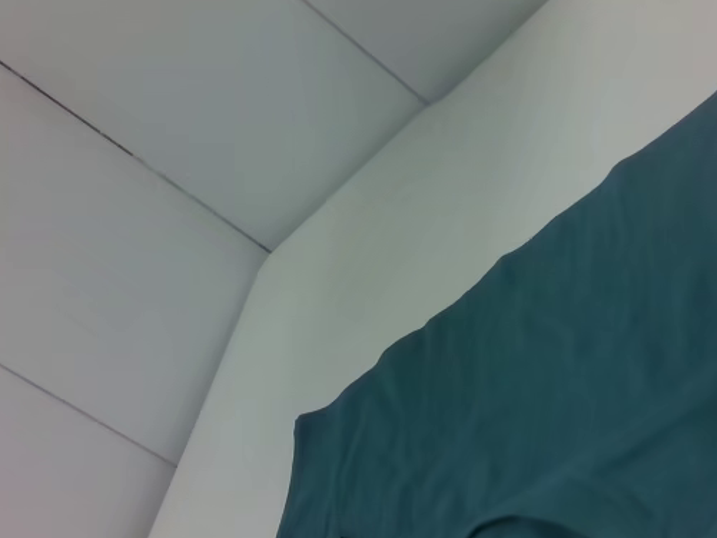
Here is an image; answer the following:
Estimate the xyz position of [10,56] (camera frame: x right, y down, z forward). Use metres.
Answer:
(-0.475, -0.290, 1.189)

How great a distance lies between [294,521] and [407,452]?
0.140 metres

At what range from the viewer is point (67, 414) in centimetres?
106.2

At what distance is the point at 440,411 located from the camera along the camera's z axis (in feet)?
2.022

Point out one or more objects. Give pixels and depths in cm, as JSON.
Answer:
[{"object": "shirt", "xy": [584, 442], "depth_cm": 46.7}]

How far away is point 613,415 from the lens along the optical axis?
0.462 metres

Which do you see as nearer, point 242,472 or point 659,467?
point 659,467

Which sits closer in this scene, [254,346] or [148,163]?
[254,346]

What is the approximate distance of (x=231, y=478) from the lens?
90.2 centimetres

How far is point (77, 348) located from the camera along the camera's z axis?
1108 millimetres

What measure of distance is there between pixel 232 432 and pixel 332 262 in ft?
0.773

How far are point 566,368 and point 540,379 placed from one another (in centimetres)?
2.1

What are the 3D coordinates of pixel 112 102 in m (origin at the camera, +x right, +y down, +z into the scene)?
(-0.343, -0.232, 1.211)

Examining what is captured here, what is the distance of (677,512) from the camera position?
1.253ft

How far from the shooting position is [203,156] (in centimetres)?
124.8

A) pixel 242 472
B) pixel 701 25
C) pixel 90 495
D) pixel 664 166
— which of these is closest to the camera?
pixel 664 166

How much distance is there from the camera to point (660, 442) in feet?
1.368

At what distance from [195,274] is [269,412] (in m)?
0.402
